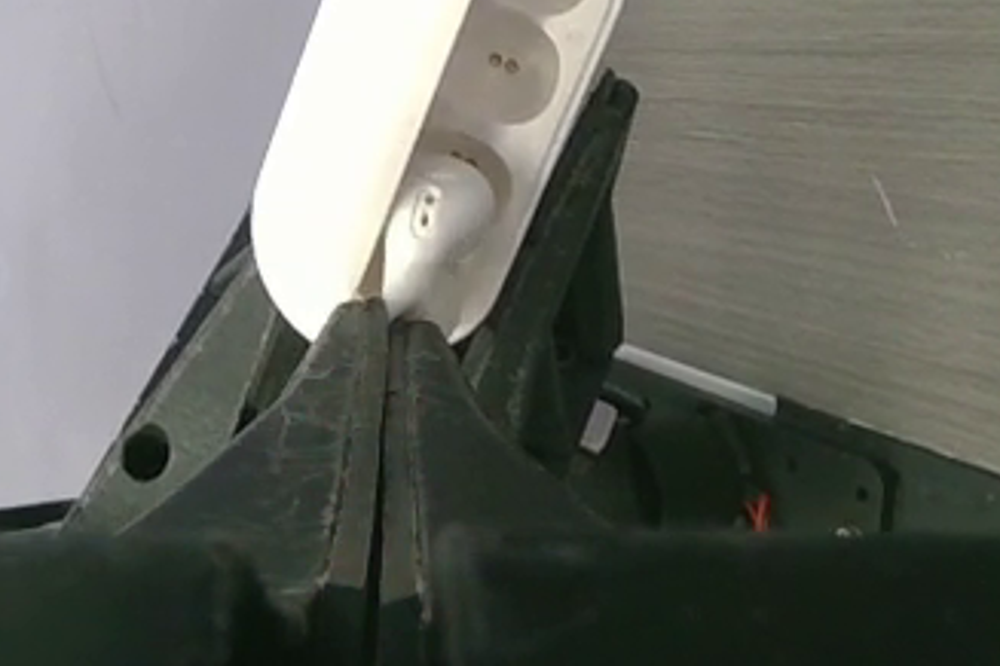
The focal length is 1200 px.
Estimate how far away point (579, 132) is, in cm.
16.2
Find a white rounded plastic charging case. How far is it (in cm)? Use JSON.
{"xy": [481, 53], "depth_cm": 15.7}
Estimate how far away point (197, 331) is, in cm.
18.8
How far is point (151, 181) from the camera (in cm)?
74.7
